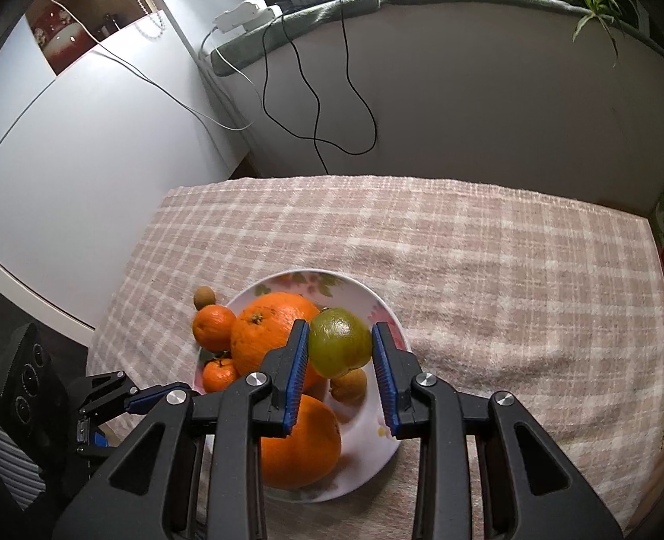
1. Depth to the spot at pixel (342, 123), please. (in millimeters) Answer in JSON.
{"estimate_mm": 523}
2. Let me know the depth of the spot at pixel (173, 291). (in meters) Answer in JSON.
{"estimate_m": 0.312}
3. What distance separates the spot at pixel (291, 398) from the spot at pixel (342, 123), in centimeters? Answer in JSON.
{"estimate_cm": 57.6}
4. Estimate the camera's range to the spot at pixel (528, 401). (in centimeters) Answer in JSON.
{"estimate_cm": 13.4}
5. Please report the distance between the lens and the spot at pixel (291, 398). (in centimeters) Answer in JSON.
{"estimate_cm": 7.4}
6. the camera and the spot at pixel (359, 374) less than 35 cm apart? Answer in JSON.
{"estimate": true}
